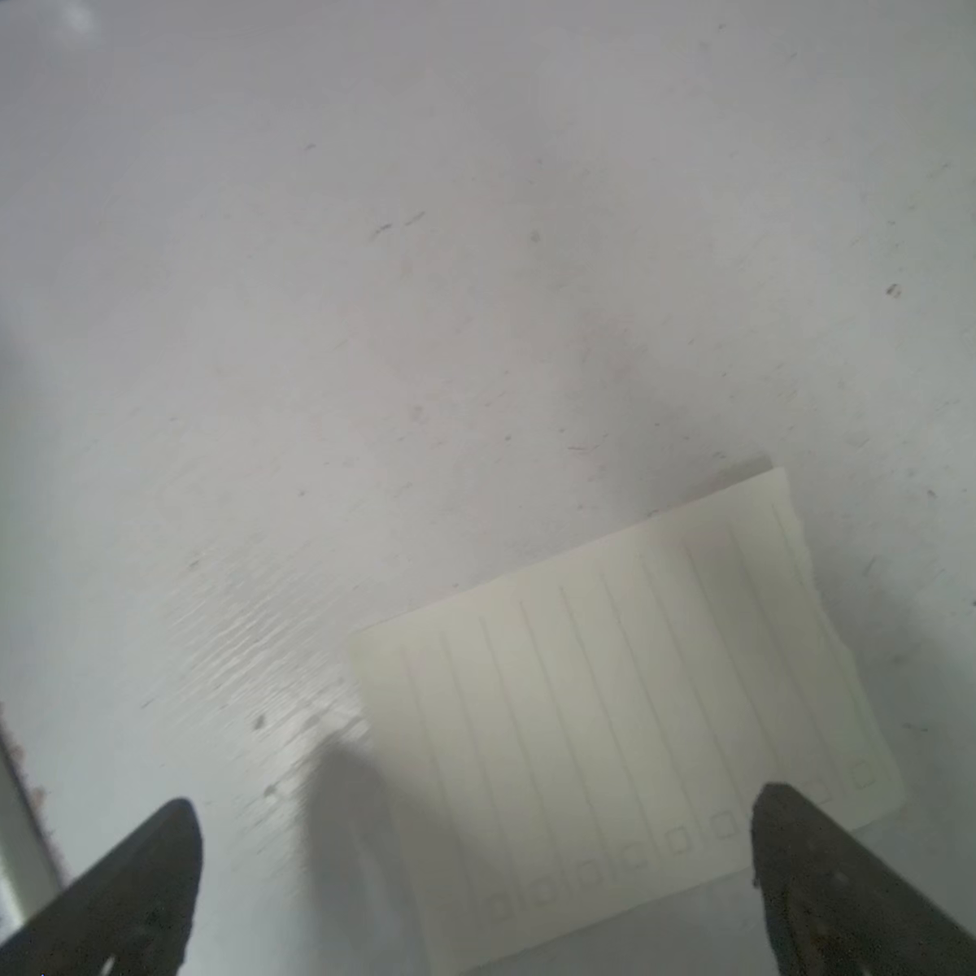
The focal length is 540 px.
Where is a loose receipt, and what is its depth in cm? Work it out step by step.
Position in the image: (617, 693)
Endpoints: (422, 805), (841, 641)
Size in pixels = √((841 - 422)² + (805 - 641)²) = 450 px
Real size ≈ 10.1 cm
Depth = focal length × real size / size in pixels = 540 × 10.1 / 450 = 12.1 cm
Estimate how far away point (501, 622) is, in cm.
13.0
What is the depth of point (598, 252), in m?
0.153
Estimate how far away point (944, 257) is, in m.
0.146
